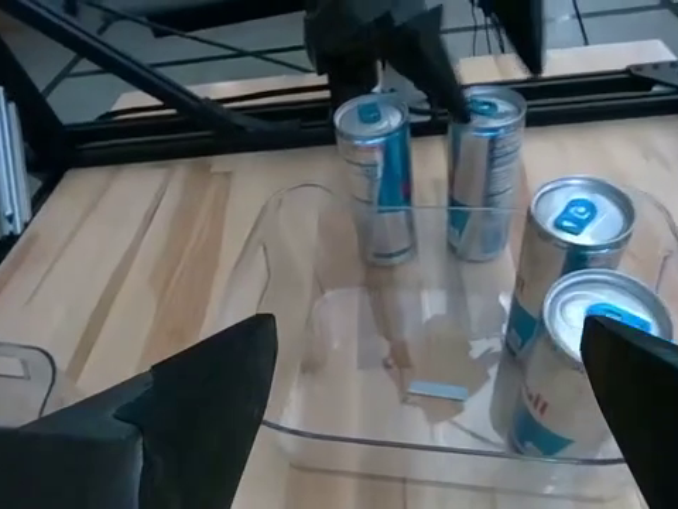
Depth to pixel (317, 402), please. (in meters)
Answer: 0.329 meters
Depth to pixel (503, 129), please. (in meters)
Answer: 0.296 meters
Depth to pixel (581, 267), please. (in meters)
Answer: 0.218 meters
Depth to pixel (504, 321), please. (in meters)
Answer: 0.344 meters
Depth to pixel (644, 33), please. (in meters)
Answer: 2.392 meters
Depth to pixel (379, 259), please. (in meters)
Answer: 0.398 meters
